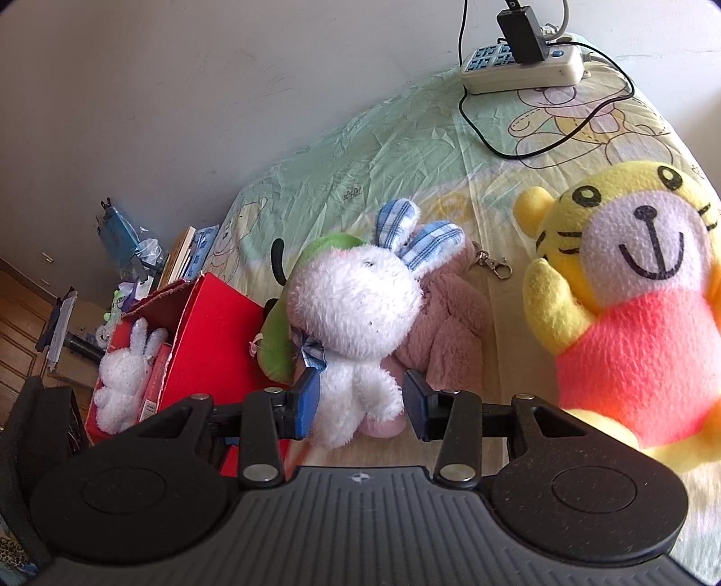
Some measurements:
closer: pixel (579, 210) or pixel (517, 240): pixel (579, 210)
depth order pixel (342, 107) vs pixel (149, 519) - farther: pixel (342, 107)
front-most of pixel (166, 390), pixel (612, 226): pixel (612, 226)
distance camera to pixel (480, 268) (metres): 0.251
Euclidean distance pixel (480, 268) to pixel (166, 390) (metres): 0.251
